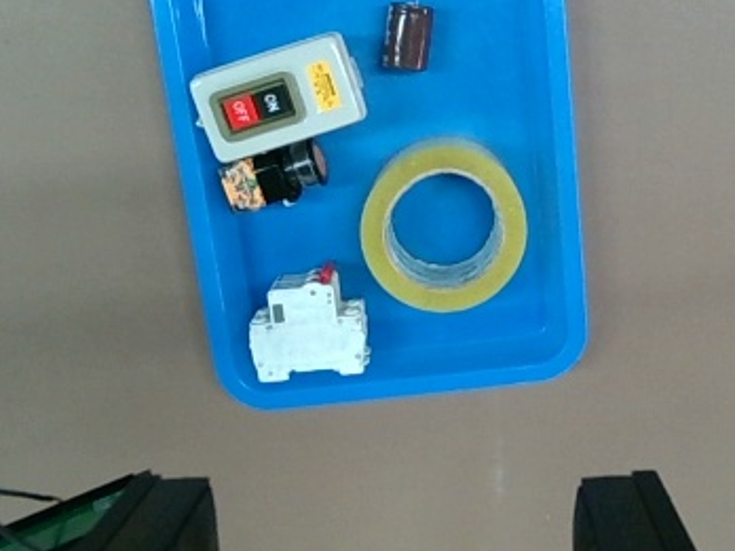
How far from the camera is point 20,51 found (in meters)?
0.567

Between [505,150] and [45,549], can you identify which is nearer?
[45,549]

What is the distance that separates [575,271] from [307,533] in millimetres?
299

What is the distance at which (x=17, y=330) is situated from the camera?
62.9cm

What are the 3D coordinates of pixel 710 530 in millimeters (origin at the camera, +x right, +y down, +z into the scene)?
(275, 204, 647)

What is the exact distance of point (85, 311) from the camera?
62.1cm

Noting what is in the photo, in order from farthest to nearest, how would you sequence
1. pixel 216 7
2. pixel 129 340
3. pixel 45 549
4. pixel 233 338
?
pixel 129 340, pixel 233 338, pixel 216 7, pixel 45 549

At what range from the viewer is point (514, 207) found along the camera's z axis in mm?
527

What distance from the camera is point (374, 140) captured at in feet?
1.868

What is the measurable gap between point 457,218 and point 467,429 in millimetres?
166

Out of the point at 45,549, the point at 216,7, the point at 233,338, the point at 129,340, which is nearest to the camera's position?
the point at 45,549

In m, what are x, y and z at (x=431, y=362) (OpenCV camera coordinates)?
(0.048, 0.062, 0.598)

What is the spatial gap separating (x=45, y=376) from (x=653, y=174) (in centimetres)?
47.1

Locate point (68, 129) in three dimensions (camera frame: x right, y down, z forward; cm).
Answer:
(-20.5, -10.2, 58.1)

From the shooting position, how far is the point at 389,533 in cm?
66.3

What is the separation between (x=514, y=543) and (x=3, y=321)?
423 millimetres

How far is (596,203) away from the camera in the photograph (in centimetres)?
57.3

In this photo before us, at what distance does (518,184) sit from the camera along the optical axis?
57.2cm

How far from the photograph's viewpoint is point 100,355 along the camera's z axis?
0.631 metres

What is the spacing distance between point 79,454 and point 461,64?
411mm

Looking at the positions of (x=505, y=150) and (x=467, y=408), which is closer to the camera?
(x=505, y=150)

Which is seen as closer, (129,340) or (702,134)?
(702,134)

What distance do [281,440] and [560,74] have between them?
1.121 ft
